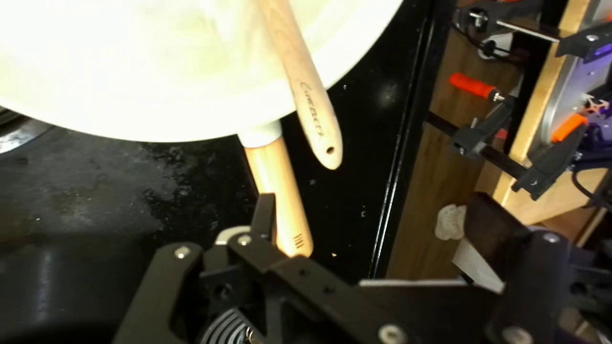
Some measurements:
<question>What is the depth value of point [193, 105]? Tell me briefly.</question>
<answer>Point [193, 105] appears at a camera distance of 22.5 cm.</answer>
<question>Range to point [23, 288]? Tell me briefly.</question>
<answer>By my estimate, point [23, 288] is 30.3 cm from the camera.</answer>
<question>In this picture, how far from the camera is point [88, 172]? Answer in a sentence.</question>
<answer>Seen from the camera, point [88, 172] lies at a depth of 26.8 cm.</answer>
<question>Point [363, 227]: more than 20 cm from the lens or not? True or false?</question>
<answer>True</answer>
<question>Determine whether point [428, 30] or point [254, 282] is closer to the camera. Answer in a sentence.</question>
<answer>The nearer to the camera, of point [428, 30] and point [254, 282], is point [254, 282].</answer>
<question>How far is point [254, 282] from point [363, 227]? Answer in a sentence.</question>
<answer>Measured in 3D, the distance from point [254, 282] to point [363, 227] is 33.8 cm.</answer>
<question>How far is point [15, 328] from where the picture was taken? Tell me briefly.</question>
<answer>Measured from the camera, point [15, 328] is 32.2 cm away.</answer>
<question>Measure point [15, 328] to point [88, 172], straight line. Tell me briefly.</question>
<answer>Going straight from point [15, 328] to point [88, 172] covers 18.3 cm.</answer>
